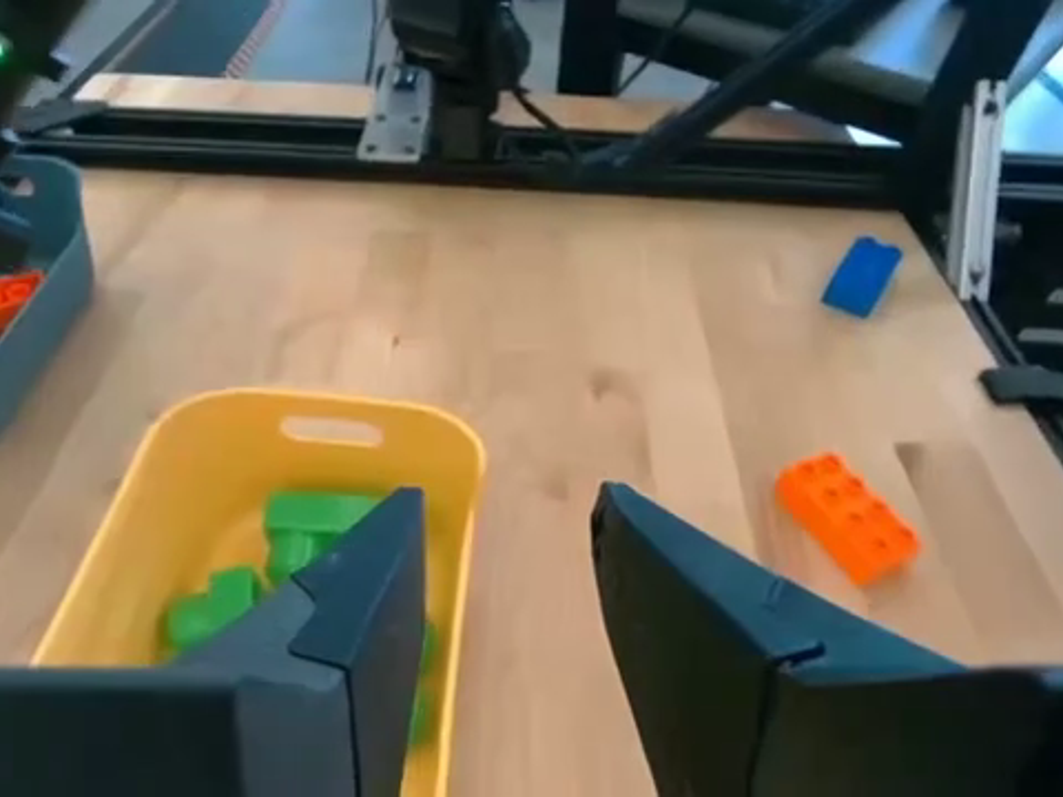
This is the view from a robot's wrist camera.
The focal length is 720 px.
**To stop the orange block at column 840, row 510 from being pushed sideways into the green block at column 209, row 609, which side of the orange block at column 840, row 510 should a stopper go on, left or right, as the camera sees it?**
left

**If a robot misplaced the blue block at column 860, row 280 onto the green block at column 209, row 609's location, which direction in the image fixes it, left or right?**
right

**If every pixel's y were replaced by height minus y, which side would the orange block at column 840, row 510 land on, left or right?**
right

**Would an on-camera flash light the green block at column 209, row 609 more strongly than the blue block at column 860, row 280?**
yes

